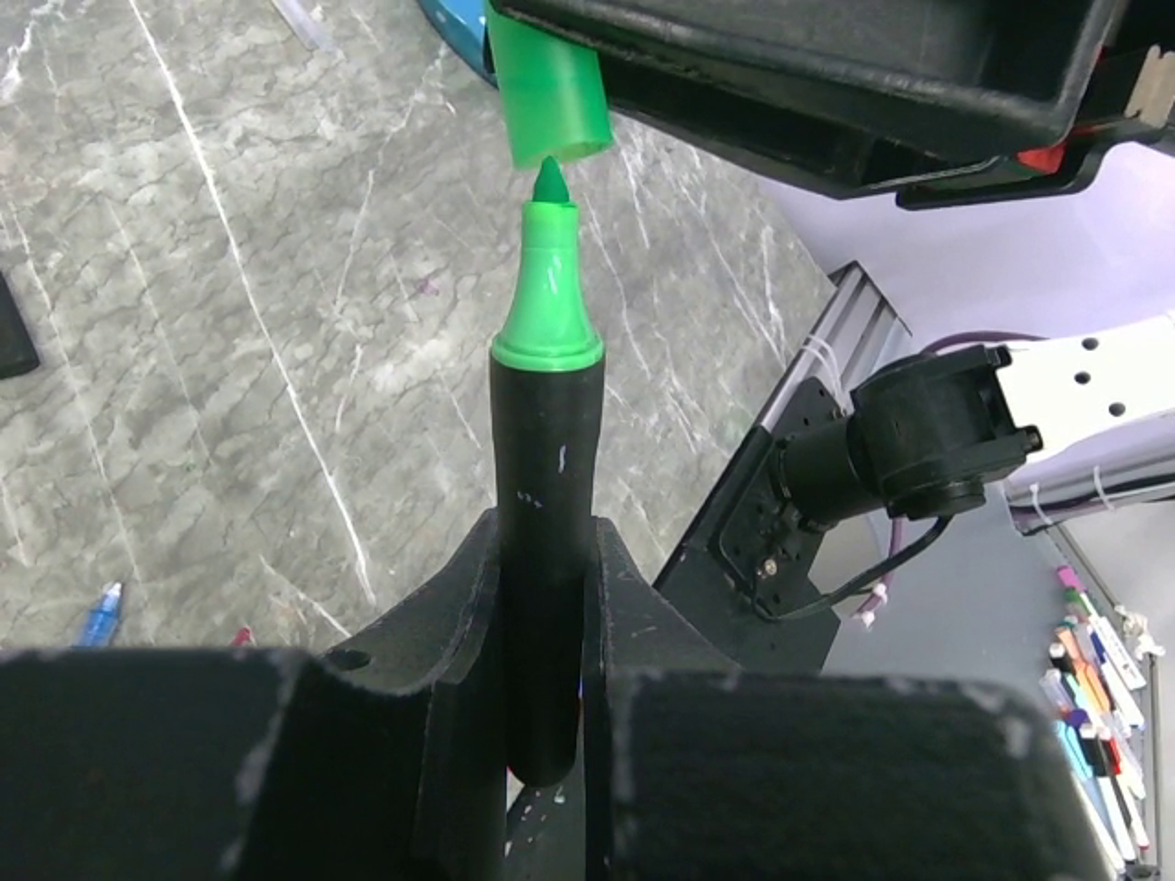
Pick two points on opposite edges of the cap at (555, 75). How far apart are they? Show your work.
Real size ≈ 1.5 cm
Edges: (498, 87), (597, 67)
Size in pixels = √((597 - 498)² + (87 - 67)²) = 101 px
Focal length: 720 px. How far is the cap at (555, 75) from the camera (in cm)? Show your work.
Distance from the camera = focal length × real size / size in pixels = 720 × 1.5 / 101 = 10.7 cm
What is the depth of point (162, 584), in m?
0.26
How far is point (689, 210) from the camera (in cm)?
54.6
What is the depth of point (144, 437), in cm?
26.9
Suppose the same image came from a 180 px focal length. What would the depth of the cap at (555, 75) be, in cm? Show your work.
Distance from the camera = focal length × real size / size in pixels = 180 × 1.5 / 101 = 2.7 cm
